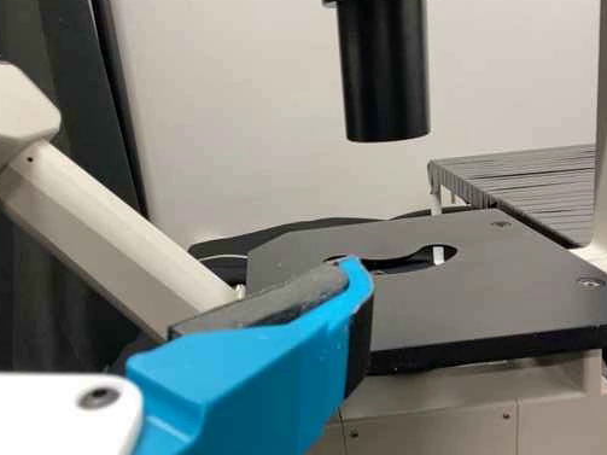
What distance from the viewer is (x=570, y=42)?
106.4 cm

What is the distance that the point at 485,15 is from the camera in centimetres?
104.9

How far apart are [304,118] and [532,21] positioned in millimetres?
478

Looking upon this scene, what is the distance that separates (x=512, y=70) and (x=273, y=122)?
486mm

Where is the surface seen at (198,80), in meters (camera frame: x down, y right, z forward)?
(-0.300, -0.214, 1.087)

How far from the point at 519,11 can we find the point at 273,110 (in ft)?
1.683

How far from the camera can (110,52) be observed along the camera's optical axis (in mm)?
1071

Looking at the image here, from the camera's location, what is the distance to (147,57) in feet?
3.533

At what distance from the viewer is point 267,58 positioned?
107.5cm

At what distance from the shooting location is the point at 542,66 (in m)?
1.077

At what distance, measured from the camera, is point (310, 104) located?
1.102 meters

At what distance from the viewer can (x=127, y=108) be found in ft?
3.626

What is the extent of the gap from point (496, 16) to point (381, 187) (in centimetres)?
39.8

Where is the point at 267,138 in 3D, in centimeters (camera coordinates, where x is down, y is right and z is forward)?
(-18.6, -7.5, 112.1)

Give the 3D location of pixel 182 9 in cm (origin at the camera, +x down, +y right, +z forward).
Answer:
(-43.1, -23.8, 105.0)

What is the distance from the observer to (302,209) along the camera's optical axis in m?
1.168

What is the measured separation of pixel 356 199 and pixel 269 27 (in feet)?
1.299

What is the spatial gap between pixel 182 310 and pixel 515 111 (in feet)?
3.097
